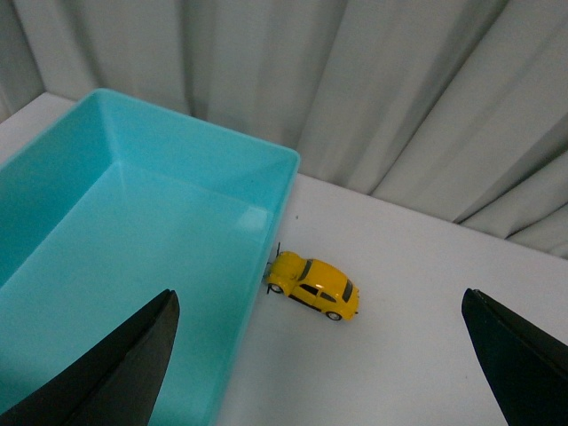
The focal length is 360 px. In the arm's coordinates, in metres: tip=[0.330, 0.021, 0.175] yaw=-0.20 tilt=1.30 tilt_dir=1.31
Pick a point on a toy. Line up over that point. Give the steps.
Toy: at (311, 281)
Where the gripper would land: below the image
Error right in the image ≈ 0.076 m
Error up in the image ≈ 0.158 m
Image right, in the arm's axes = (cos(yaw), sin(yaw)) = (cos(-0.20), sin(-0.20)) = (0.980, -0.199)
Image up, in the arm's axes = (-sin(yaw), cos(yaw)) = (0.199, 0.980)
Move = error right × image right + error up × image up = 0.076 × (0.980, -0.199) + 0.158 × (0.199, 0.980) = (0.106, 0.140) m
New position = tip + move = (0.330, 0.021) + (0.106, 0.140) = (0.436, 0.161) m
Distance to move = √(0.106² + 0.140²) = 0.176 m
Lined up to begin with (within 0.02 m)? 0.176 ≥ 0.02, so no
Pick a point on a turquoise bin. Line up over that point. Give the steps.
Turquoise bin: at (137, 199)
Where the gripper would land: below the image
Error right in the image ≈ -0.134 m
Error up in the image ≈ 0.265 m
Image right, in the arm's axes = (cos(yaw), sin(yaw)) = (cos(-0.20), sin(-0.20)) = (0.980, -0.199)
Image up, in the arm's axes = (-sin(yaw), cos(yaw)) = (0.199, 0.980)
Move = error right × image right + error up × image up = -0.134 × (0.980, -0.199) + 0.265 × (0.199, 0.980) = (-0.079, 0.286) m
New position = tip + move = (0.330, 0.021) + (-0.079, 0.286) = (0.251, 0.307) m
Distance to move = √((-0.079)² + 0.286²) = 0.297 m
Lined up to begin with (within 0.02 m)? 0.297 ≥ 0.02, so no
